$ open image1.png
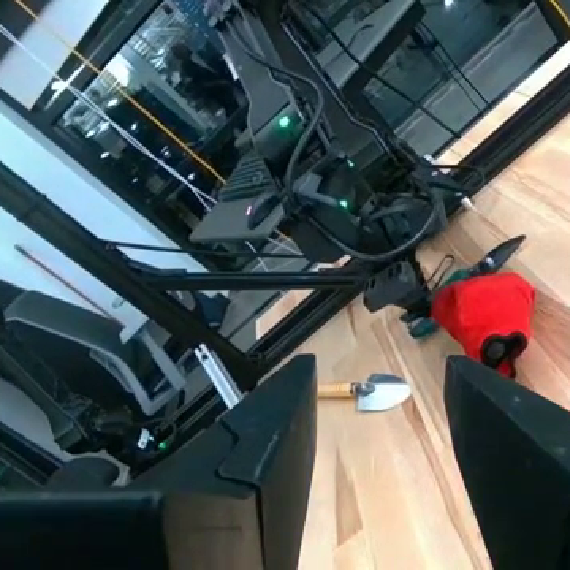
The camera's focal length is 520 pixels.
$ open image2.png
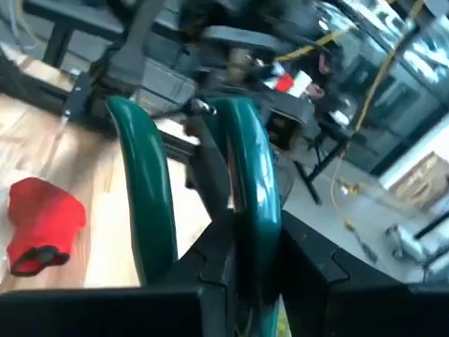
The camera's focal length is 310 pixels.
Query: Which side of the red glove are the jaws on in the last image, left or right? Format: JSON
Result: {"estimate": "right"}
